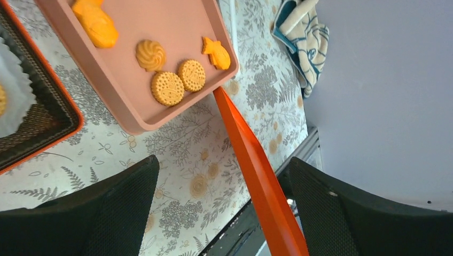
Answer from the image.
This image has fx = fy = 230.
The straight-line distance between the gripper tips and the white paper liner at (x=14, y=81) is 207 mm.
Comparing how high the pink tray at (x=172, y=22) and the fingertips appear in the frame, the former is higher.
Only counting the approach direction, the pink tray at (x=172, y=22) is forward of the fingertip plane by 249 mm.
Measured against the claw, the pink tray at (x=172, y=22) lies left.
